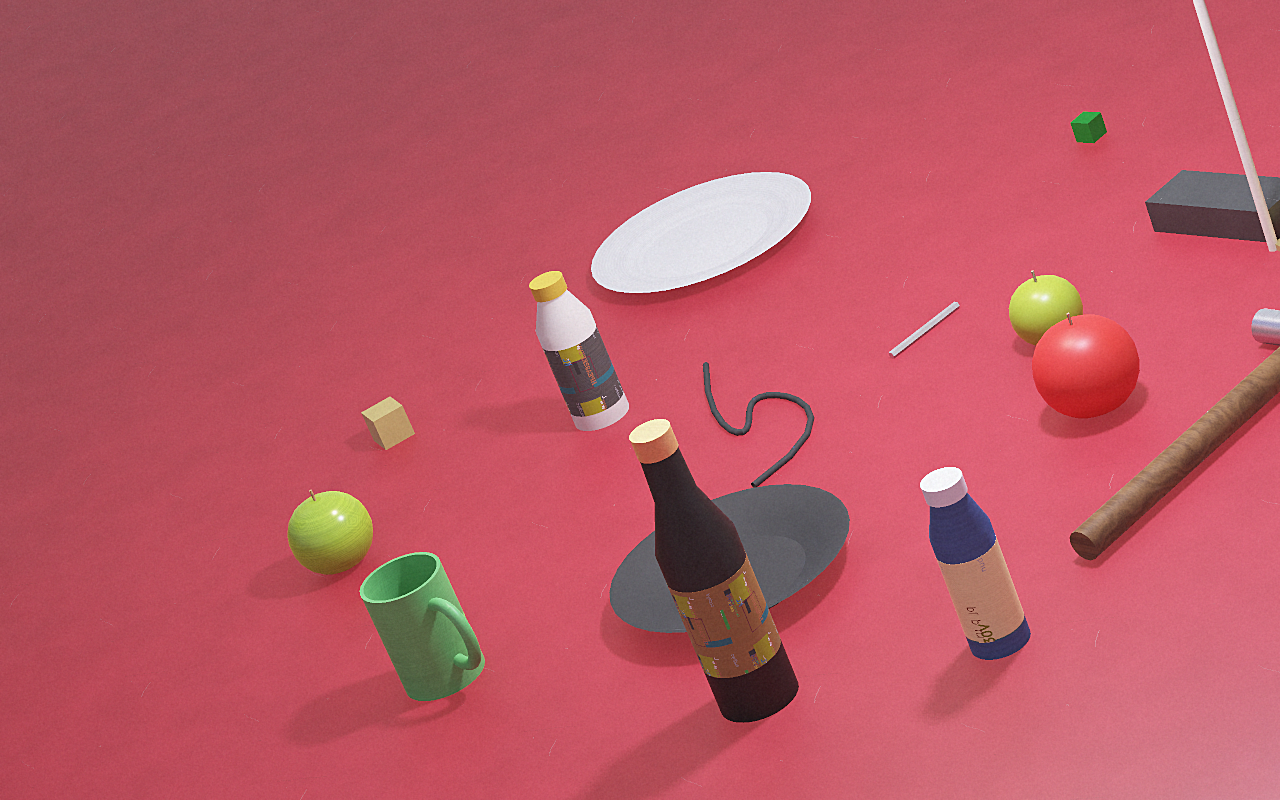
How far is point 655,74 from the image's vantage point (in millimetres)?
3476

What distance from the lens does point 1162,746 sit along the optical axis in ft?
6.88

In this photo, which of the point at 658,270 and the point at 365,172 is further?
the point at 365,172

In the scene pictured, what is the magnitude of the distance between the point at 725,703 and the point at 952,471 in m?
0.24

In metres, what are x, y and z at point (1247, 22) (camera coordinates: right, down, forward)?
(0.573, -0.356, 3.041)

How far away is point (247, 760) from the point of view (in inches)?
98.78

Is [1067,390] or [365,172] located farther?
[365,172]

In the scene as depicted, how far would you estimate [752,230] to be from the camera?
302.3 centimetres

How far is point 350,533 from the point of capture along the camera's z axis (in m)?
2.69

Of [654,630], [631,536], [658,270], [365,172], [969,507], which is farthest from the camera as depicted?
[365,172]

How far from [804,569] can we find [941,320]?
14.49 inches

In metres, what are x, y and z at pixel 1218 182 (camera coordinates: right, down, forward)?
(0.486, -0.183, 2.706)

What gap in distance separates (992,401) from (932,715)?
424 millimetres

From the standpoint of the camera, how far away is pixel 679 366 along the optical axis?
283.8cm

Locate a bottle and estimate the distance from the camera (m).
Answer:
(973,567), 2.222 m

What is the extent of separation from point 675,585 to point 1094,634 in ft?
0.96

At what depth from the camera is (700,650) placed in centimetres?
228.4

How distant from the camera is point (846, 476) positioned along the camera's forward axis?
2.56 metres
